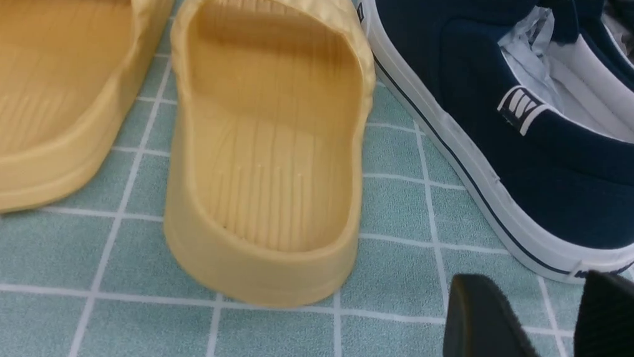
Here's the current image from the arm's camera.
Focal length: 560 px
the spot at pixel (88, 70) observed depth (centimetres) = 37.4
sensor-to-spot at pixel (76, 100) distance (centimetres) = 35.3
Euclidean the spot at pixel (88, 70)–the spot at pixel (76, 100) (centimetres) = 3.1
depth to the spot at pixel (497, 22) (centimetres) = 32.8
